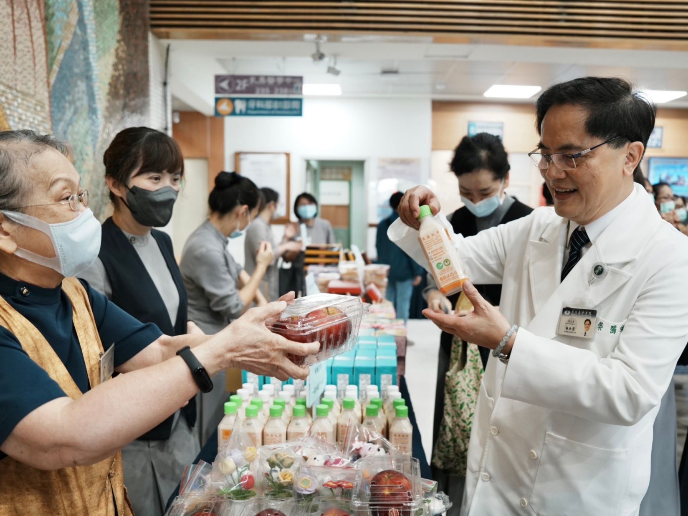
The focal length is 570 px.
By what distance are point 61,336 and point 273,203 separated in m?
5.67

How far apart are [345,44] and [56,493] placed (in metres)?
5.39

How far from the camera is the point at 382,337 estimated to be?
295cm

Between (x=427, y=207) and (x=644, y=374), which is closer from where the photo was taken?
(x=644, y=374)

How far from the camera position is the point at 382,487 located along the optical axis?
4.57 ft

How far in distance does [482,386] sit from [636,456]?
1.52ft

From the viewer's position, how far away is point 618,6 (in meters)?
5.48

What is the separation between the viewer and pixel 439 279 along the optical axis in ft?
5.21

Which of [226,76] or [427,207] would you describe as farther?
[226,76]

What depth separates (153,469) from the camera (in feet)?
7.08

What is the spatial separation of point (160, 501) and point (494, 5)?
5.10 m

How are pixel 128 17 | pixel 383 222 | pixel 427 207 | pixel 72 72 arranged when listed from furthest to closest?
pixel 383 222 > pixel 128 17 > pixel 72 72 > pixel 427 207

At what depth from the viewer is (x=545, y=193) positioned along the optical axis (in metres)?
3.52

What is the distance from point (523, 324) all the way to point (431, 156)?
867 centimetres

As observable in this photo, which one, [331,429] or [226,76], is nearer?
[331,429]

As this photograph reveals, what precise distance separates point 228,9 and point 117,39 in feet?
3.86

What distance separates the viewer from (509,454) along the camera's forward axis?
1657mm

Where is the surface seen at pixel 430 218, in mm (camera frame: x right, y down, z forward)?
(264, -120, 1748)

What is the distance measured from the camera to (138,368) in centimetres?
157

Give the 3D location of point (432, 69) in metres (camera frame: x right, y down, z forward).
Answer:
(1.25, -2.67, 8.12)

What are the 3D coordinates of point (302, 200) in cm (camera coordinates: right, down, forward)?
(-57, -79, 781)

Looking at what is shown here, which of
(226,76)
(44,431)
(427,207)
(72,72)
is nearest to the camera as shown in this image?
(44,431)

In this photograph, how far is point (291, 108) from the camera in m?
6.27
